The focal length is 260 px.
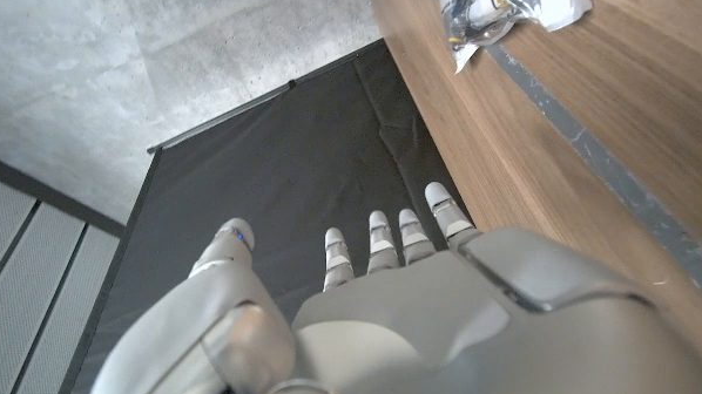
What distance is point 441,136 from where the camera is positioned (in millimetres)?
508

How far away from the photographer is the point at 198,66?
2.924 ft

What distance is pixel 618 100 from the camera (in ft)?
0.549

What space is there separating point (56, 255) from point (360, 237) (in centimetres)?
142.7

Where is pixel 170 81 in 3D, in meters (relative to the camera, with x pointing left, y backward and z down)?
(0.639, -0.910, -0.374)

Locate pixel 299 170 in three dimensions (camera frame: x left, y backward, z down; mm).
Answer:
(133, -666, -61)

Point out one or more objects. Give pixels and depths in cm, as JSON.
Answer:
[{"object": "package", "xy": [505, 6], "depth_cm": 19.3}]

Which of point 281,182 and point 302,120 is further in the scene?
point 302,120

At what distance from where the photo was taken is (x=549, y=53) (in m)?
0.209

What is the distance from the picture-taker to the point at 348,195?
0.576 meters

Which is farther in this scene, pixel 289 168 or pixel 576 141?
pixel 289 168

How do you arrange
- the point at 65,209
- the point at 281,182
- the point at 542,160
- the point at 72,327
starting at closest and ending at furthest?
1. the point at 542,160
2. the point at 281,182
3. the point at 72,327
4. the point at 65,209

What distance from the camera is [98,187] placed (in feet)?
3.854

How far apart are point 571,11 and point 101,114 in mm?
1329

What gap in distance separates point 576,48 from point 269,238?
53.8 centimetres

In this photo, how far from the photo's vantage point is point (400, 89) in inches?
28.63

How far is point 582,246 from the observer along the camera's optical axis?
0.739 ft

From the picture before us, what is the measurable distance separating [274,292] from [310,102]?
21.85 inches
